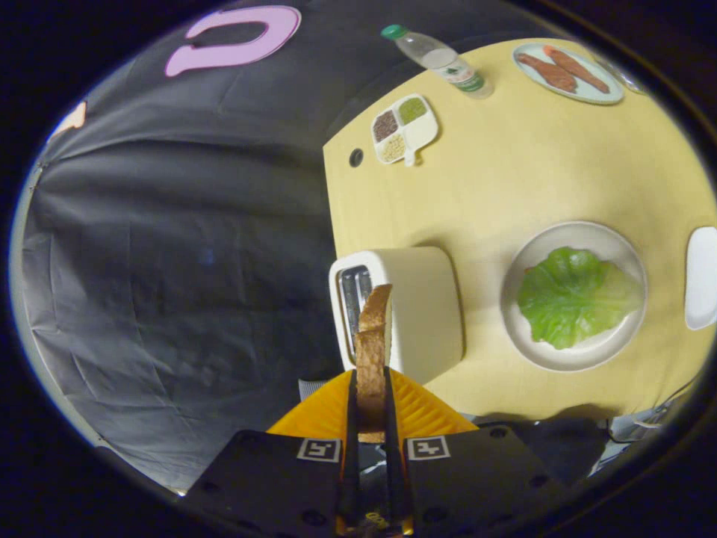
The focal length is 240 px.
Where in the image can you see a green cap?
(394,32)

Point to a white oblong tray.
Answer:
(704, 277)

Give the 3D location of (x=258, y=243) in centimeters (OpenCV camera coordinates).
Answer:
(-31.3, -9.4, 71.7)

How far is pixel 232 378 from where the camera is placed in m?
0.645

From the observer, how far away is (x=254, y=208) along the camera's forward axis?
2.293 ft

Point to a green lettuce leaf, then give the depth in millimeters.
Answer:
[573,295], 214 millimeters

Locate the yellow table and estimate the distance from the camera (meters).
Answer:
(526, 172), 0.264 meters

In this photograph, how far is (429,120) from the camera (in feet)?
1.179

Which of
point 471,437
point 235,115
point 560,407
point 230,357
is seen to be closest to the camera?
point 471,437

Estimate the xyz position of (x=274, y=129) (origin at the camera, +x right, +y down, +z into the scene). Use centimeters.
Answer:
(-26.9, -49.9, 61.5)

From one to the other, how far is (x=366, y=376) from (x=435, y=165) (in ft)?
1.354

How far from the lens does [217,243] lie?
0.647 meters

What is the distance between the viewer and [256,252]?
715mm

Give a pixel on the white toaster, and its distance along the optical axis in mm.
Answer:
(413, 314), 289 mm

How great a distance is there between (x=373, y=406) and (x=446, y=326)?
0.849ft

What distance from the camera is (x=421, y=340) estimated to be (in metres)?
0.290

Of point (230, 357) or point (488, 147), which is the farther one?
point (230, 357)

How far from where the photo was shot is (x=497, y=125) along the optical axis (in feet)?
0.917

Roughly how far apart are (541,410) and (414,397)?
13.71 inches

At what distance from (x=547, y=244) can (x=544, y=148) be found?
16.6 centimetres

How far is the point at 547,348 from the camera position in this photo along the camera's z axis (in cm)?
25.0

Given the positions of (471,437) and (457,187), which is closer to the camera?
(471,437)
